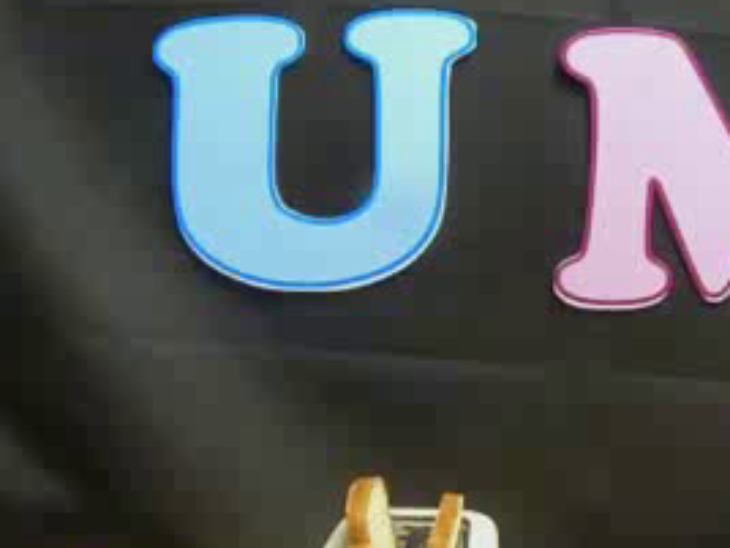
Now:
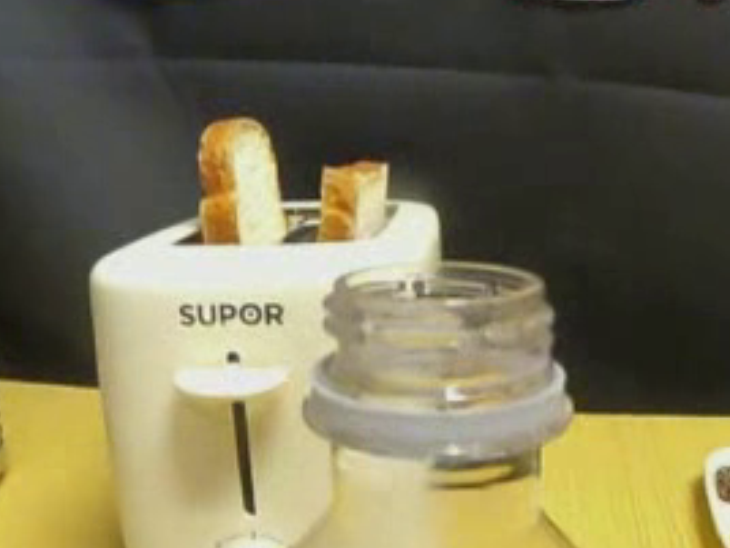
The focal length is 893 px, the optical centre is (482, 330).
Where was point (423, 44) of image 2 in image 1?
[483, 338]
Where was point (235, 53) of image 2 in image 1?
[337, 345]
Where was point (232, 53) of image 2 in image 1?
[335, 345]
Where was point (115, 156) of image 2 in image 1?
[246, 427]
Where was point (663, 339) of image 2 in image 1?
out of view
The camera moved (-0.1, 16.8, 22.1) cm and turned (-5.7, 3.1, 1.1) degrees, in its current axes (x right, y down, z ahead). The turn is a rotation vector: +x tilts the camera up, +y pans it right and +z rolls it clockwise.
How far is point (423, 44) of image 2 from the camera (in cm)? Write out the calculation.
Same point in image 1: (483, 338)
Lens distortion: too large to triangulate
Estimated depth ≈ 61.9 cm
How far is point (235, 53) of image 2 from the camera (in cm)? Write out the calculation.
Same point in image 1: (337, 345)
Lens distortion: too large to triangulate
Estimated depth ≈ 61.1 cm
